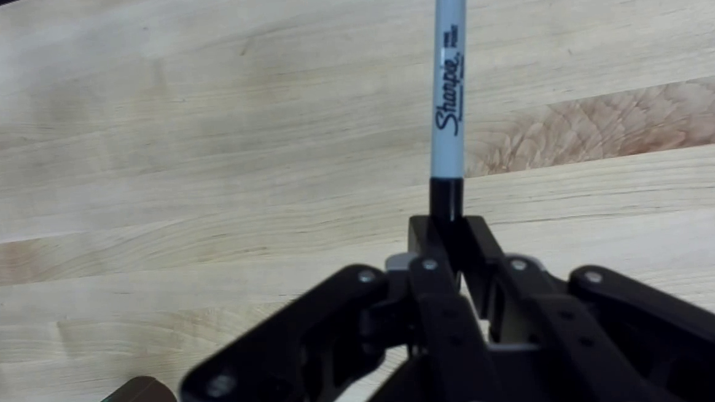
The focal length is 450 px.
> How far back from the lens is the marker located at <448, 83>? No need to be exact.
about 0.16 m
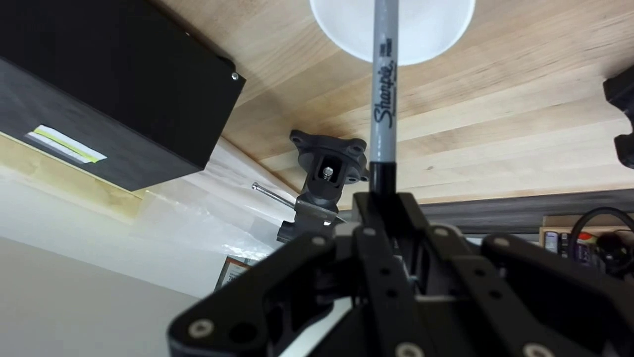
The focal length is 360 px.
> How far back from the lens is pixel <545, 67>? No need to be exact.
about 0.33 m
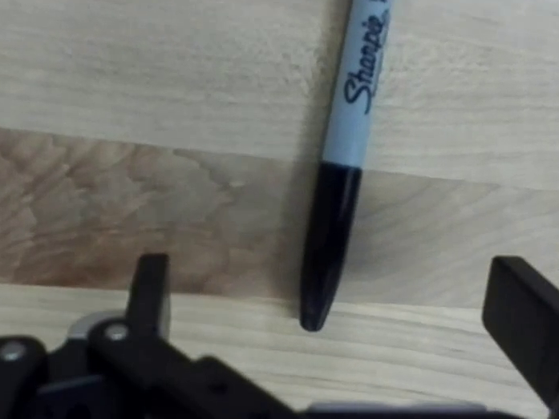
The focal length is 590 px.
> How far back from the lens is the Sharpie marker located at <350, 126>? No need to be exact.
about 0.17 m
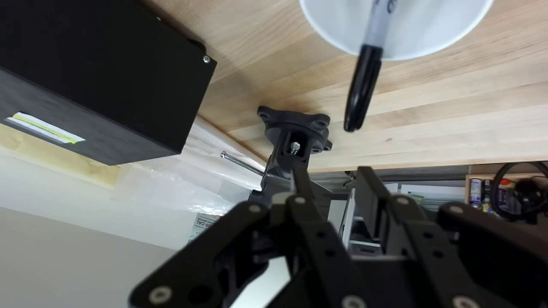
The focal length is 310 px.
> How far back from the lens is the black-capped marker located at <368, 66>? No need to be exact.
about 0.19 m
